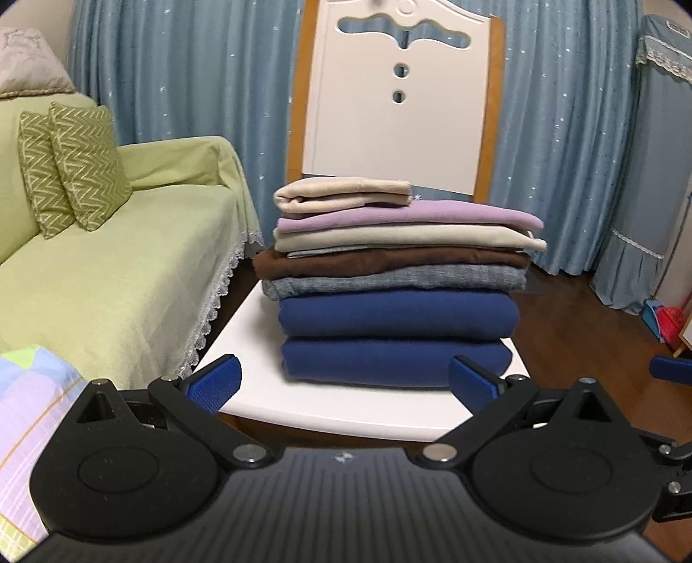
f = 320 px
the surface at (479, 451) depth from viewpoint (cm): 6
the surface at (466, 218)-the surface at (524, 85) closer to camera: surface at (466, 218)
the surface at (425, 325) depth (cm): 29
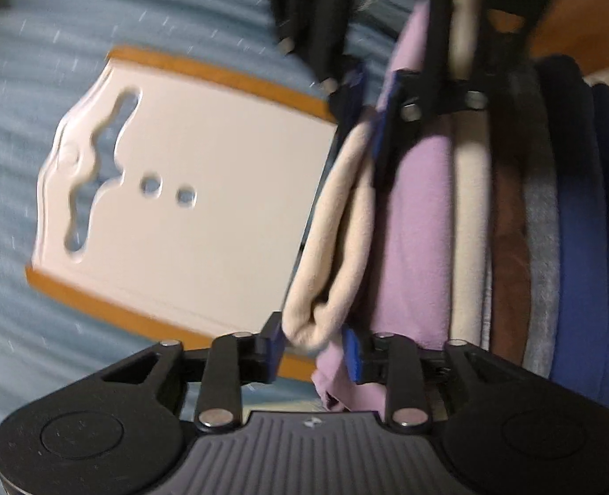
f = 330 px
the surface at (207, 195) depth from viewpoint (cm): 42
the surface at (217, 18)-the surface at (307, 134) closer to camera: surface at (307, 134)
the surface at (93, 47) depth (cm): 104
